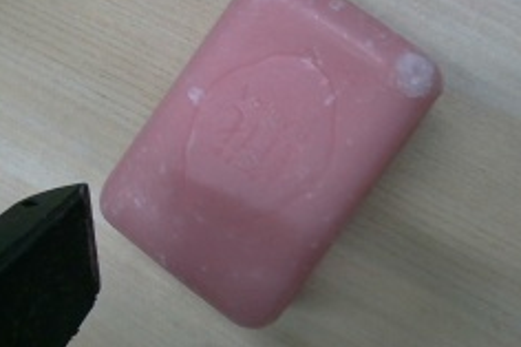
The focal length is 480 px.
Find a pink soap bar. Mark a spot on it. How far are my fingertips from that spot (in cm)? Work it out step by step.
Where the fingertips would meet: at (321, 197), depth: about 11.2 cm
Pink soap bar: at (305, 89), depth: about 10.7 cm
Forward = object depth - fingertip depth = 10.7 - 11.2 = -0.5 cm
Right of the fingertips: about -0.4 cm
Down from the fingertips: about -2.4 cm
Straight-line distance = sqrt(forward^2 + right^2 + down^2) = sqrt((-0.5)^2 + (-0.4)^2 + (-2.4)^2) = 2.5 cm
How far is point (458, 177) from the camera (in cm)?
13.2
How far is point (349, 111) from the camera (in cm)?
10.6
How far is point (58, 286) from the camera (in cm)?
7.7
